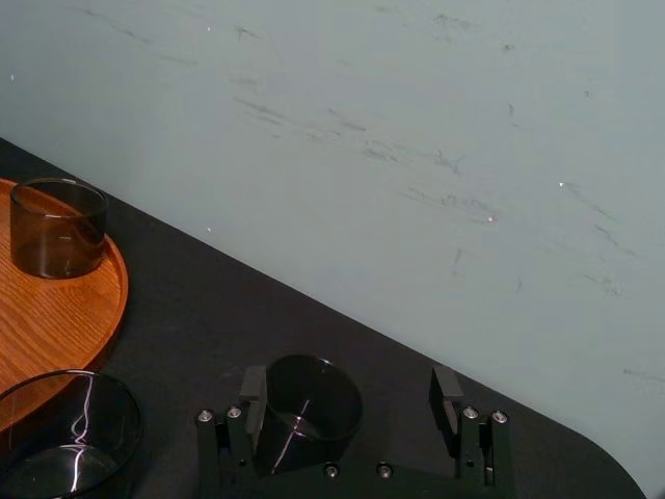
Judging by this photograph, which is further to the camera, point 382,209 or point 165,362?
point 382,209

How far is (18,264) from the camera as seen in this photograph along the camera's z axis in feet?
1.063

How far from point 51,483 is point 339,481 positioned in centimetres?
18.0

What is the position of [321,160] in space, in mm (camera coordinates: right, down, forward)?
(-13, -94, 405)

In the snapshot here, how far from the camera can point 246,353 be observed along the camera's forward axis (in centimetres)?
33.9

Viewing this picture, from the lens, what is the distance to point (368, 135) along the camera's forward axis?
0.384 meters

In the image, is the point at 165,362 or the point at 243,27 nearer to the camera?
the point at 165,362

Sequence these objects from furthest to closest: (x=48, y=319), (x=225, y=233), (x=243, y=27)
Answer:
(x=225, y=233)
(x=243, y=27)
(x=48, y=319)

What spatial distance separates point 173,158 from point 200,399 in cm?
28.3

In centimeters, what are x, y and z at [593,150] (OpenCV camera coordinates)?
(21.5, -8.8, 33.6)

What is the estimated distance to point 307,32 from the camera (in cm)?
36.9

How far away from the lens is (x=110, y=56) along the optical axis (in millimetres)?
436

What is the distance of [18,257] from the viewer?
0.322 m

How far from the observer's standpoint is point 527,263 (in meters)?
0.382

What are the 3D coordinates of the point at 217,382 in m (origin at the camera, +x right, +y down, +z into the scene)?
(-0.087, 0.094, 0.304)

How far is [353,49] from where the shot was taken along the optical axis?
0.362 meters

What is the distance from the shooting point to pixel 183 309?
0.359 m

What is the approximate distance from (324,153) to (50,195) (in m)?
0.241

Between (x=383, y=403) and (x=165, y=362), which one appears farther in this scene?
(x=383, y=403)

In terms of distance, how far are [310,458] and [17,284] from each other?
0.859 feet

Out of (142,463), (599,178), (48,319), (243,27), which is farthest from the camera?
(243,27)

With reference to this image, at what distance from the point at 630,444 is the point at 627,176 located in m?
0.276

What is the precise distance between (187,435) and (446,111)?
0.323 m
